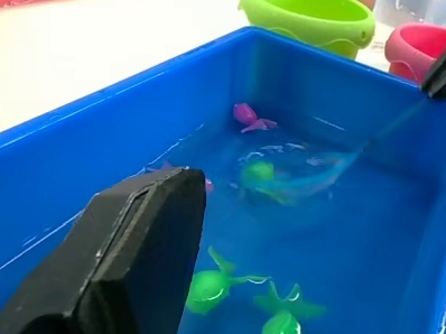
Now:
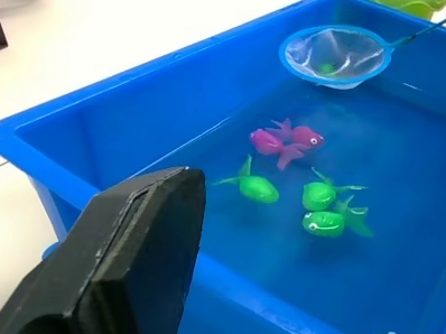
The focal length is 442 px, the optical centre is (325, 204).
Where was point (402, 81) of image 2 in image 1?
[326, 120]
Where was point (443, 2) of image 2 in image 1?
[367, 39]
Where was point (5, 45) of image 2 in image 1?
out of view
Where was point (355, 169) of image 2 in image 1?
[282, 228]
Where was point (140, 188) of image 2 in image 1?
on the gripper
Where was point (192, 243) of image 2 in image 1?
on the gripper
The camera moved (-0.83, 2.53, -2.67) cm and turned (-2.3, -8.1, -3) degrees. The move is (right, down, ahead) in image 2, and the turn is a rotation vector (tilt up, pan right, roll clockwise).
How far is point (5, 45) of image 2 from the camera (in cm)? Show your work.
Same point in image 1: out of view, so can't triangulate
Estimated depth ≈ 36.1 cm
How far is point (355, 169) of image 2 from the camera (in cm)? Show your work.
Same point in image 1: (282, 228)
Lens distortion: small
Corrected for the turn = (282, 228) rotated by (2.3, 8.1, 3) degrees = (344, 210)
Shift in y = 210 − 169 = 41 px
Pixels from centre = 210 − 204 = 6 px
Depth = (focal length × move down − pixels from centre × move ahead) / shift = (442 × 2.53 − 6 × (-2.67)) / 41 = (1118.26 − (-16.02)) / 41 = 1134.28 / 41 = 27.7 cm
